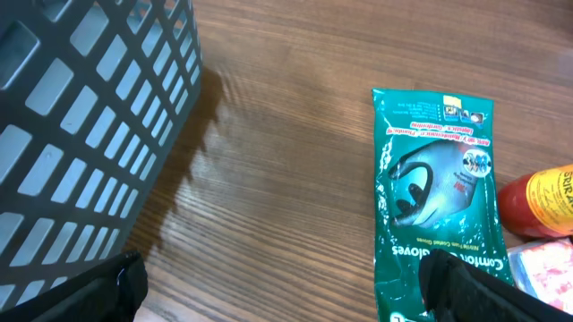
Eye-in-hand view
Moving a pointer rightward across the image, is the teal packet @ (434, 182) reached after the red bottle @ (535, 198)? Answer: no
Reading this photo right to left, which comes first, the teal packet @ (434, 182) or the red bottle @ (535, 198)? Answer: the red bottle
